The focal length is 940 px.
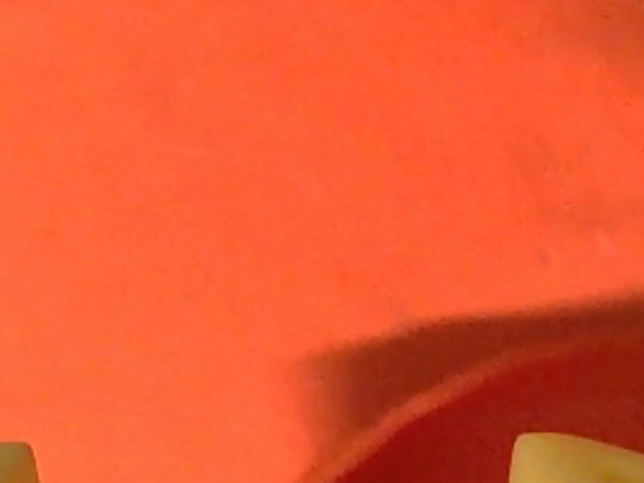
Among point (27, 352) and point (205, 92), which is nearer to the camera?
point (205, 92)

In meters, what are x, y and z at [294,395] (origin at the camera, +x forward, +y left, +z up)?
(0.180, 0.005, -0.028)

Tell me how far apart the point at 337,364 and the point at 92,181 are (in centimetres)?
6.0

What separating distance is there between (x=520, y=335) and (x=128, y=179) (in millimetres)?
78

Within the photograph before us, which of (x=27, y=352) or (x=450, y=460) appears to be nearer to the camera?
(x=450, y=460)

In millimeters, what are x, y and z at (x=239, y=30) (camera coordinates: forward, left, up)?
(162, 15, 37)

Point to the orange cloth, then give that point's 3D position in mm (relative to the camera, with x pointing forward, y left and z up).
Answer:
(212,152), at (172, 20, 17)

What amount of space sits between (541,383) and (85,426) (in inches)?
3.86

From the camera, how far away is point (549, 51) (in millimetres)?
142

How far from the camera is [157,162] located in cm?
17.7

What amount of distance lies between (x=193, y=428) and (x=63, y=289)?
0.039 metres

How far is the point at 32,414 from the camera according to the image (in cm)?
20.7

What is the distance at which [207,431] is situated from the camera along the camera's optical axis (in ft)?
0.623

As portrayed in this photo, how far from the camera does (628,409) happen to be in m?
0.154

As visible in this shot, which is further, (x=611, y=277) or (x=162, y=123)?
(x=162, y=123)

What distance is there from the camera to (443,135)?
0.154 meters

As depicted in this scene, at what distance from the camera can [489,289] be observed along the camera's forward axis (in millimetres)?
159

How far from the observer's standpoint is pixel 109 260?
18.8cm
